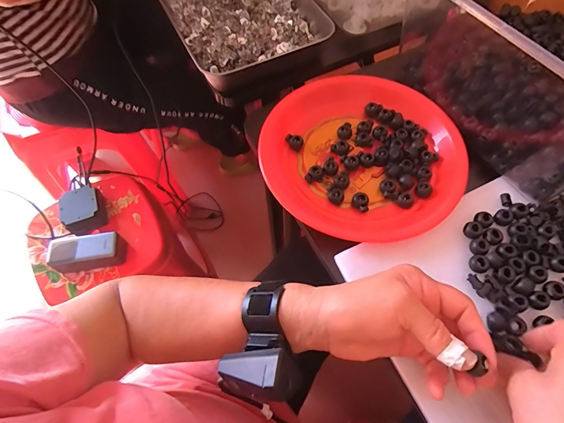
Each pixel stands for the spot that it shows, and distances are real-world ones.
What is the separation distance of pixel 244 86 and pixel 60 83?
46.5 cm

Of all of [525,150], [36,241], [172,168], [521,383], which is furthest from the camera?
[172,168]

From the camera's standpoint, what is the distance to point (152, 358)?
0.349 metres

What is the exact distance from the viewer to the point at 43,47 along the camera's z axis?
24.54 inches

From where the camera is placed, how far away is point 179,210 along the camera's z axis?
1.105m

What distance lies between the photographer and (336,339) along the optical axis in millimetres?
267

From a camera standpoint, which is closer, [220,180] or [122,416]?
[122,416]

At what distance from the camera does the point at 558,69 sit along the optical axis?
26.7 cm

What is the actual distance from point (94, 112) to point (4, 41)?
0.636 ft

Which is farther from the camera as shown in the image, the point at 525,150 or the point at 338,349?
the point at 525,150

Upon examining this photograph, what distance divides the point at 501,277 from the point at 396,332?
0.477 ft

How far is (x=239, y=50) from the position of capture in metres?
0.471

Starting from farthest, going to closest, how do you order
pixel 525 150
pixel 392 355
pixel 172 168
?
1. pixel 172 168
2. pixel 525 150
3. pixel 392 355

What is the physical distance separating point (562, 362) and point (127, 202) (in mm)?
754

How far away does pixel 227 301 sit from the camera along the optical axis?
0.311 meters

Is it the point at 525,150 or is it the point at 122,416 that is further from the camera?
the point at 525,150

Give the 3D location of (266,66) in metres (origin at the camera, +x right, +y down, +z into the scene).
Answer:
(-0.020, -0.191, 0.450)

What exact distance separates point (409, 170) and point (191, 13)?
398 millimetres

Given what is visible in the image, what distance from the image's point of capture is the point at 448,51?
1.416 feet

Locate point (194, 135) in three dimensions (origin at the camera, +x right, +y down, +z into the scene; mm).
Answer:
(-337, -295, 1319)

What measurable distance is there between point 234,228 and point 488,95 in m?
0.904

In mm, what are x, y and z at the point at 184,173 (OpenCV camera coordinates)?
(-353, -140, 1242)

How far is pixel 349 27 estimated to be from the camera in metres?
0.498
